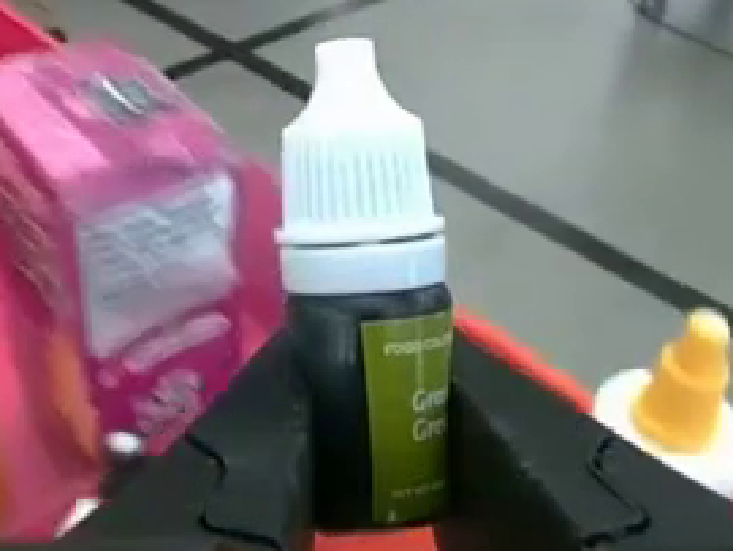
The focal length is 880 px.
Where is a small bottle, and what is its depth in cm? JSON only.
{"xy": [359, 234], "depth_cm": 8.3}
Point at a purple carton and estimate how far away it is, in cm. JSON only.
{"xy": [112, 164], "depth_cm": 17.7}
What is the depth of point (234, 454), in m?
0.071
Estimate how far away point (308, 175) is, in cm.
8.6
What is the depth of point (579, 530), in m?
0.060
